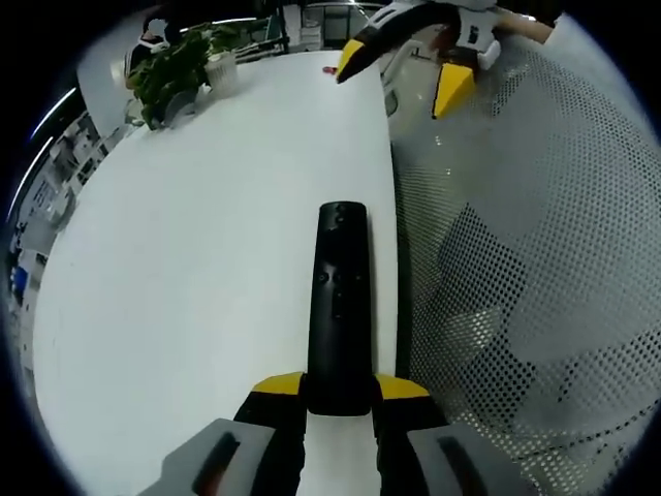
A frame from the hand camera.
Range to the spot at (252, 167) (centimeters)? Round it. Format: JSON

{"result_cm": 22}

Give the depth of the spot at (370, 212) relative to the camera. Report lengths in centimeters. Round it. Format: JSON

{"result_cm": 18}

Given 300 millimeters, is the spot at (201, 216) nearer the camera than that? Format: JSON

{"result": true}

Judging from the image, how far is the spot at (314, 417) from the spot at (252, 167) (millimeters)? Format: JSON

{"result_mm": 245}

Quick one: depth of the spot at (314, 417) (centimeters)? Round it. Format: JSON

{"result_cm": 11}

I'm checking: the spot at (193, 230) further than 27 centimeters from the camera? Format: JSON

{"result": false}

